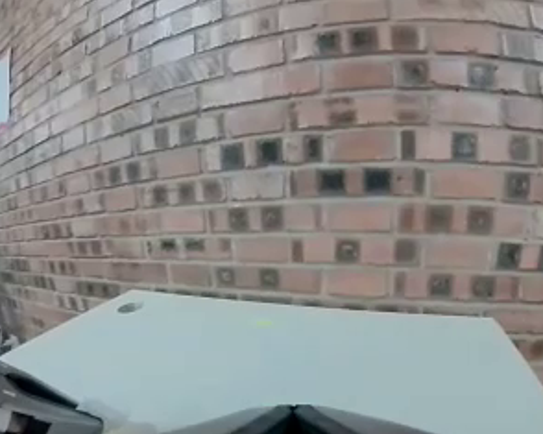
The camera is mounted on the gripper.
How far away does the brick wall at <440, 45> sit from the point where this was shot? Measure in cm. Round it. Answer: 39 centimetres.
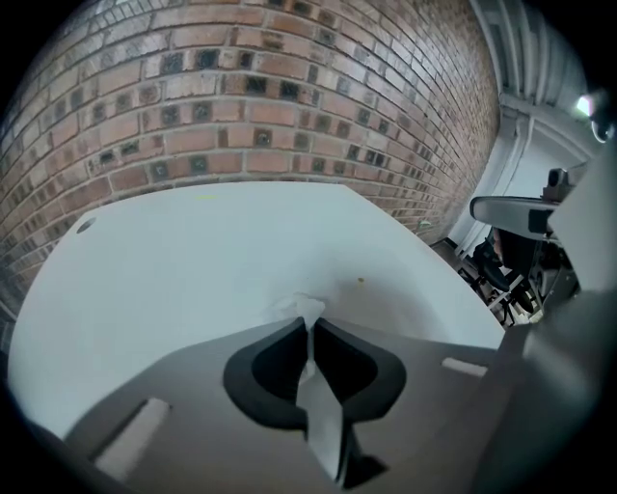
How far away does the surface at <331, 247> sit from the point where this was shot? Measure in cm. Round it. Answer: 19 centimetres.
